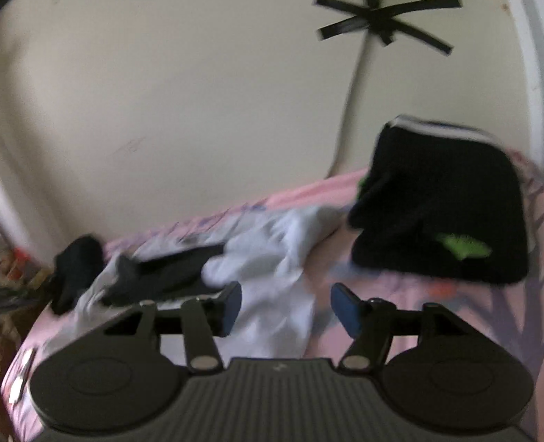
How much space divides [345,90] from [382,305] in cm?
37.2

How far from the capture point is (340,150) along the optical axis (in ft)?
1.391

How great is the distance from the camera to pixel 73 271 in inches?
19.37

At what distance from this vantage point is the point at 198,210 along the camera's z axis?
578 millimetres

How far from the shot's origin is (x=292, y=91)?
1.262 ft

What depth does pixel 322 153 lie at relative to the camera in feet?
1.429

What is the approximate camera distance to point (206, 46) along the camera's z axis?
14.39 inches

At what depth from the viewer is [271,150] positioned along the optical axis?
17.95 inches

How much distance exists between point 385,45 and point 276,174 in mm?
302

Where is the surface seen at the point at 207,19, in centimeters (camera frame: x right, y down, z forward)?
(-11.2, -34.4, 33.5)

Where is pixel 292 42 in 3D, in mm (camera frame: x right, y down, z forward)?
(29, -282, 338)

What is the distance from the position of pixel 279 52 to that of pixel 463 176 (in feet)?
1.048

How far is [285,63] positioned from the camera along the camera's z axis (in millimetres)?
361

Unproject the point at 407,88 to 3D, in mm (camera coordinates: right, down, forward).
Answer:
(210, -213, 332)

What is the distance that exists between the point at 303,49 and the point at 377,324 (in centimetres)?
40.3

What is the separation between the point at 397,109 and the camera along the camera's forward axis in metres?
0.356

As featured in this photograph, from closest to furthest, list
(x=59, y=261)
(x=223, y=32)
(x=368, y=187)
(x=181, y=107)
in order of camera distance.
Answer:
(x=368, y=187), (x=223, y=32), (x=181, y=107), (x=59, y=261)

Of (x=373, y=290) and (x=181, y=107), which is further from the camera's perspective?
(x=181, y=107)

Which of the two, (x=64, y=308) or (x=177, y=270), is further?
(x=64, y=308)

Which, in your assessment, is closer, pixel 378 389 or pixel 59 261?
pixel 378 389

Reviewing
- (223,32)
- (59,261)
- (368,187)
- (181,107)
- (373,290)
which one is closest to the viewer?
(373,290)

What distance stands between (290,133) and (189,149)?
0.675 ft

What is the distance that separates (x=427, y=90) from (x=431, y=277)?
0.993 ft
